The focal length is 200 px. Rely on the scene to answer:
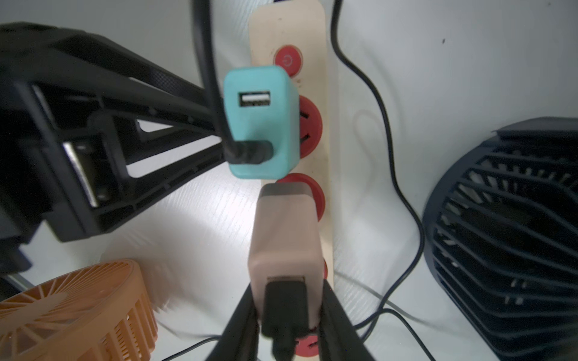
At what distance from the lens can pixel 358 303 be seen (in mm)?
169

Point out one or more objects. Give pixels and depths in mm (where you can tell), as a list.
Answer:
- teal adapter (259,124): 77 mm
- navy fan (506,237): 102 mm
- pink adapter (286,237)
- cream power strip (312,31): 112 mm

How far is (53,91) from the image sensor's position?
0.219 feet

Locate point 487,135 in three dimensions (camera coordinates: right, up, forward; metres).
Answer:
(0.135, 0.026, 0.135)

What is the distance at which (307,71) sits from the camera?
0.115 metres

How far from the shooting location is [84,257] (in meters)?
0.210

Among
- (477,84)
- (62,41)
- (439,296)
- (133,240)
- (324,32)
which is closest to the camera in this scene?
(62,41)

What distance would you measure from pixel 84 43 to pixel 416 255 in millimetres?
222

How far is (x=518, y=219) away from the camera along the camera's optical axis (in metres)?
0.097

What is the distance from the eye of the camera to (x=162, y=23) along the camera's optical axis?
0.159 metres

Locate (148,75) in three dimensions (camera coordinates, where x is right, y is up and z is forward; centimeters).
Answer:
(-6.7, 4.6, 9.8)

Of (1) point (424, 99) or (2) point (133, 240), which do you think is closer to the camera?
(1) point (424, 99)

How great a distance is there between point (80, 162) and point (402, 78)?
0.176m

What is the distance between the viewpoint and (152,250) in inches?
7.65

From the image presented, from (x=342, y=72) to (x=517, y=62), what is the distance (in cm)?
10.7

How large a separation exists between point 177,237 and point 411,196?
201 millimetres

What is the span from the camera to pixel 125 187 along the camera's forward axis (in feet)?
0.285

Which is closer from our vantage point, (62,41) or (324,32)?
(62,41)
